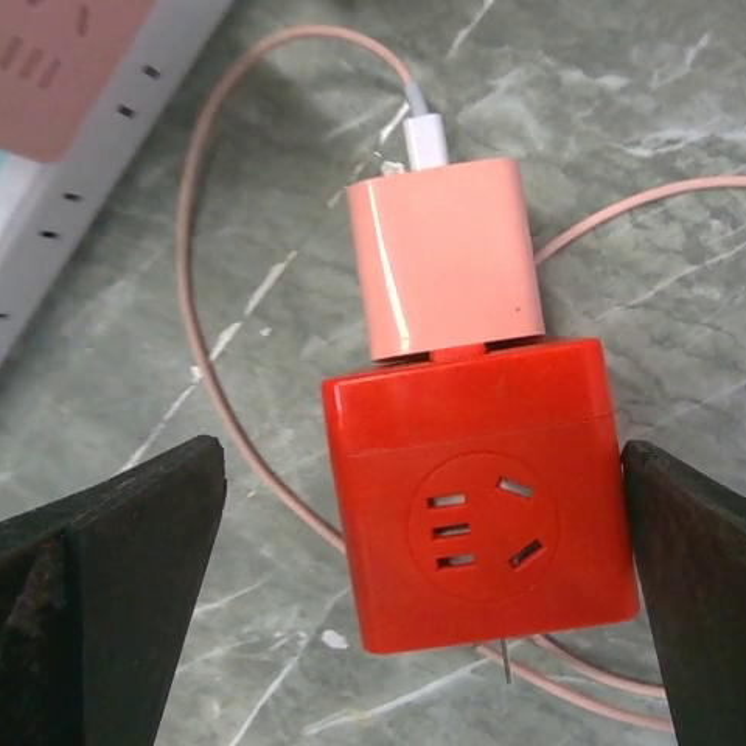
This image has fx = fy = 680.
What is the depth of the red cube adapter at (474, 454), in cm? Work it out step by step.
Physical size: about 10.3 cm
Opposite edges: (432, 169), (502, 638)
Size in the image = sqrt((502 - 432)^2 + (638 - 169)^2) = 474 px
Depth = focal length * physical size / size in the image = 680 * 10.3 / 474 = 14.8 cm
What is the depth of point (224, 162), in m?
0.20
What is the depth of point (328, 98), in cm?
19.6
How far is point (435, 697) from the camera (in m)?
0.20
